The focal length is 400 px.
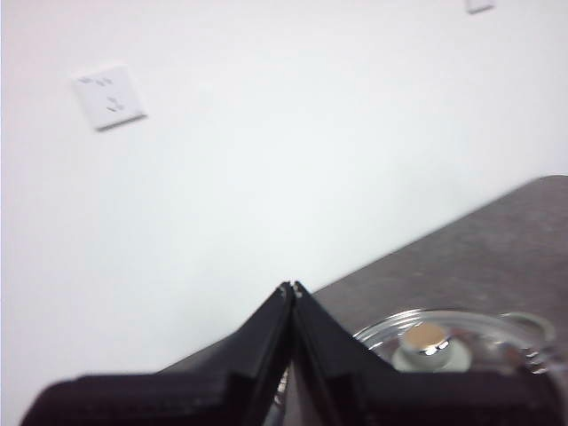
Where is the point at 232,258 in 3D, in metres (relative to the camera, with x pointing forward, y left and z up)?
(0.826, 0.118, -0.093)

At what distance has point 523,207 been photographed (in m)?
0.999

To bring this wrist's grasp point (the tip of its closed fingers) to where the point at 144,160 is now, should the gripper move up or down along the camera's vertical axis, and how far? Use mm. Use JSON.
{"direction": "up", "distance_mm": 121}

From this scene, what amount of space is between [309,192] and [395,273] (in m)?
0.262

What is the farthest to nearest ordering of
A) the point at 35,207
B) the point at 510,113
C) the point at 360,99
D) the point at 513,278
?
the point at 510,113, the point at 360,99, the point at 513,278, the point at 35,207

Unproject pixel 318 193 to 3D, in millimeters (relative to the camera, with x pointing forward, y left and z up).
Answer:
(861, -60, 42)

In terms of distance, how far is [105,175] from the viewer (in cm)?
69.5

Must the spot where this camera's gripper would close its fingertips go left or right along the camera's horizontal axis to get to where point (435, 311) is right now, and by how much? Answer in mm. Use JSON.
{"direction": "right", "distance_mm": 181}

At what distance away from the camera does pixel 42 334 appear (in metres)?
0.715

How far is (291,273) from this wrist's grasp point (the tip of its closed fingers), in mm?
763

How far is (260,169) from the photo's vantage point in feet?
2.627

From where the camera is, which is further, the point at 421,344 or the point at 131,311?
the point at 131,311

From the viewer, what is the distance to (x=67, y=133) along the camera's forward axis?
659 millimetres

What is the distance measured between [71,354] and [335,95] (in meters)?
0.709

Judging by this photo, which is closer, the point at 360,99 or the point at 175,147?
the point at 175,147

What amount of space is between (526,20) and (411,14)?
31.4cm

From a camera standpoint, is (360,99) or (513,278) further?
(360,99)

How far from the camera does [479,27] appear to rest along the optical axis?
2.945ft

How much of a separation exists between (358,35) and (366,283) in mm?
515

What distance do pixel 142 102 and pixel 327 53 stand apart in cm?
36.2

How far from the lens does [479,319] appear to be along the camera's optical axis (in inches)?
18.66

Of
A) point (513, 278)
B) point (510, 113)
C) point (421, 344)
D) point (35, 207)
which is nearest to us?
point (421, 344)

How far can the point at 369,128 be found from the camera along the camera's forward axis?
0.869 m

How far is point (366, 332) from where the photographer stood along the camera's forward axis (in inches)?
20.03

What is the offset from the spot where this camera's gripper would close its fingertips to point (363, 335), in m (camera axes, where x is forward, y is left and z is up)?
(0.375, -0.092, -0.126)

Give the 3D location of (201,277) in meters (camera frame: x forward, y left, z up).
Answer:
(0.809, 0.179, -0.128)

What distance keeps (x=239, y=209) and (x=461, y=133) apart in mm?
562
